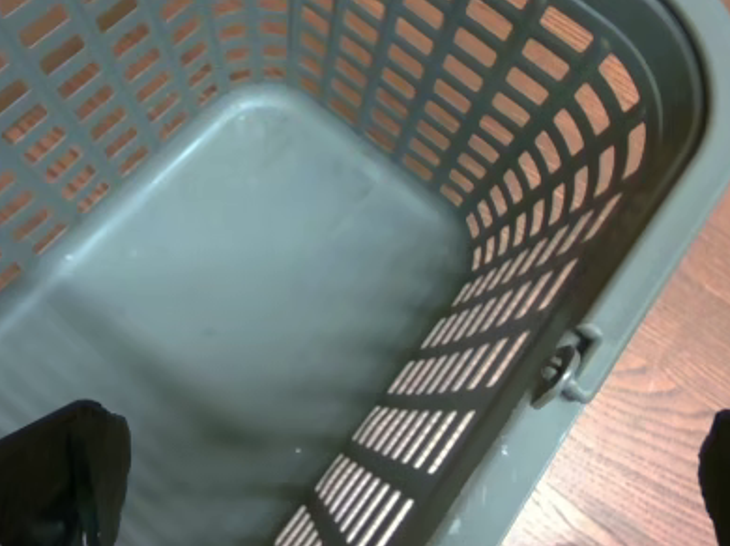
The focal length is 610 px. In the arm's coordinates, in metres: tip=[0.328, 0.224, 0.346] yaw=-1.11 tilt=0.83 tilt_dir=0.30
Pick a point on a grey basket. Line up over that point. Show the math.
Grey basket: at (276, 148)
Going straight down, the gripper lands at: (316, 446)
Error right in the image ~ -0.044 m
Error up in the image ~ 0.214 m
Image right, in the arm's axes = (cos(yaw), sin(yaw)) = (cos(-1.11), sin(-1.11)) = (0.445, -0.896)
Image up, in the arm's axes = (-sin(yaw), cos(yaw)) = (0.896, 0.445)
Move = error right * image right + error up * image up = -0.044 * (0.445, -0.896) + 0.214 * (0.896, 0.445) = (0.172, 0.135) m
Target = tip + move = (0.328, 0.224) + (0.172, 0.135) = (0.500, 0.359) m
Length of the move = sqrt(0.172**2 + 0.135**2) = 0.219 m
Lined up to begin with (within 0.02 m)? 0.219 >= 0.02, so no
